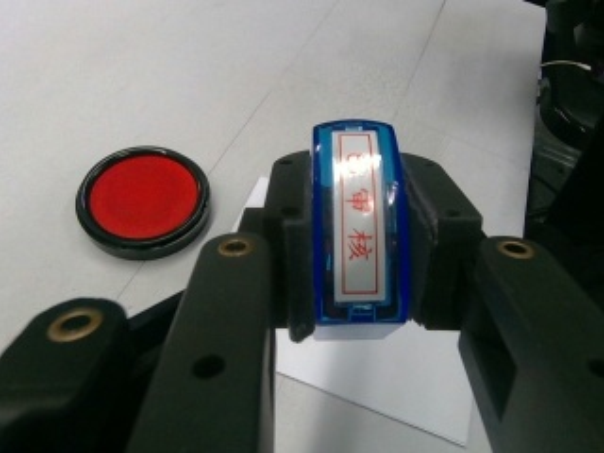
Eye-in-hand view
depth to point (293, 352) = 8.0 in
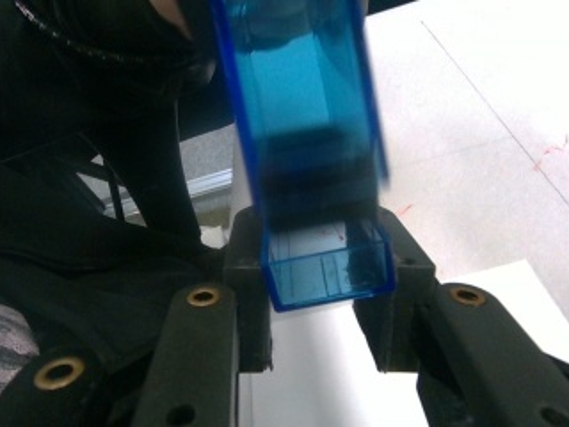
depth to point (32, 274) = 11.2 in
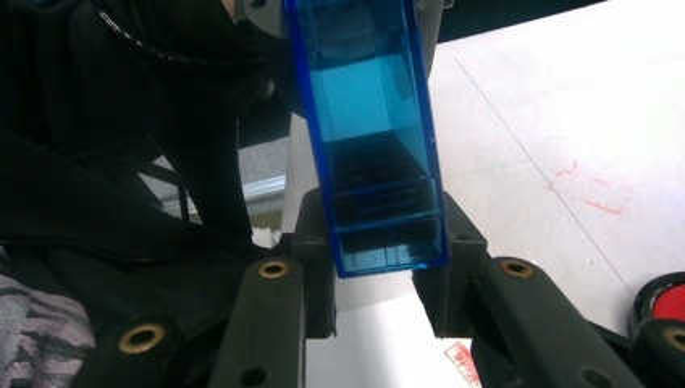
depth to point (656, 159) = 9.3 in
